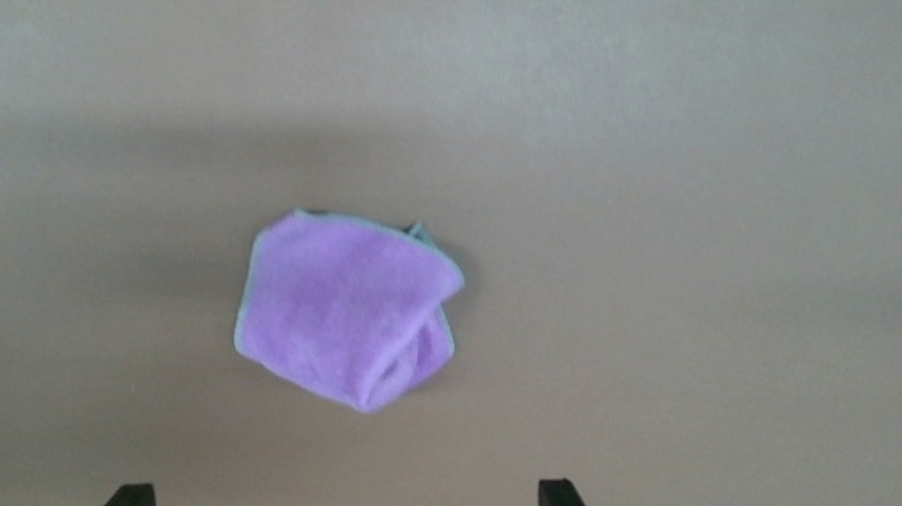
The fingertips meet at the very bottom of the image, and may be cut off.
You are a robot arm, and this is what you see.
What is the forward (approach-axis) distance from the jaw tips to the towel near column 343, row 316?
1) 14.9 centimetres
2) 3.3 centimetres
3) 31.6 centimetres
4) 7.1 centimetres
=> 3
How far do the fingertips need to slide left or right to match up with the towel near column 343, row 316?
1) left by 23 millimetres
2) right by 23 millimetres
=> 1
